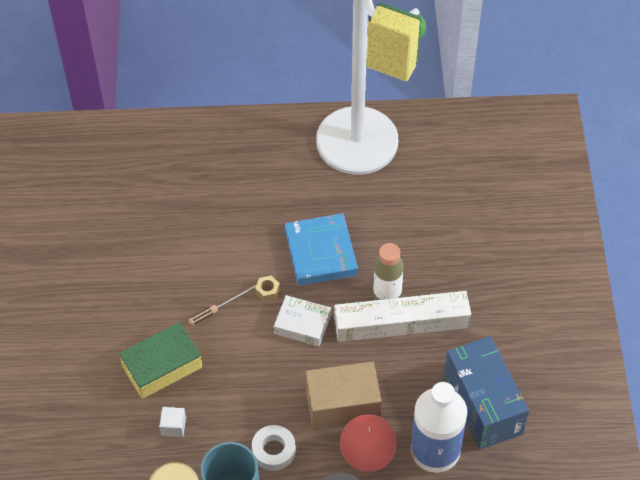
the bottle at (388,273) depth estimate ... 7 feet
dist the box at (342,394) to the spot at pixel (587,173) ... 2 feet
farther-by the spot at pixel (605,97) vs the spot at pixel (383,250) ... 5 feet
depth of the sponge at (160,360) ... 7 feet
excess range of the spot at pixel (613,267) relative to the box at (342,394) ... 4 feet
